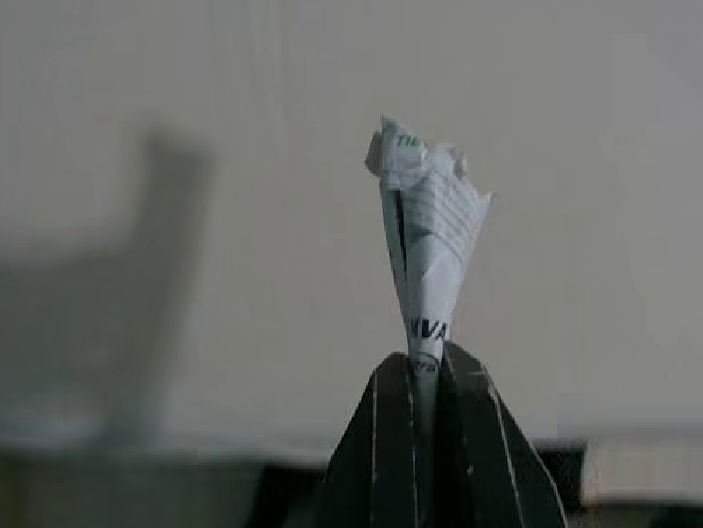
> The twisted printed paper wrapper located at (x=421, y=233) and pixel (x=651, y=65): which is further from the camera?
Probably pixel (x=651, y=65).
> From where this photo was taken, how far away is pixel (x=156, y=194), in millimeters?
Estimated at 202 millimeters.
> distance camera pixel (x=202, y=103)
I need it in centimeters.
That's 20.1 centimeters.
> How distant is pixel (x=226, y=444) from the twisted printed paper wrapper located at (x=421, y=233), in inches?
approx 5.9 inches
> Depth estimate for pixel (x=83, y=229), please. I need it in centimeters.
It's about 19.9 centimeters away.
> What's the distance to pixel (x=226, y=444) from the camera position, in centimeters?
21.7 centimeters from the camera.
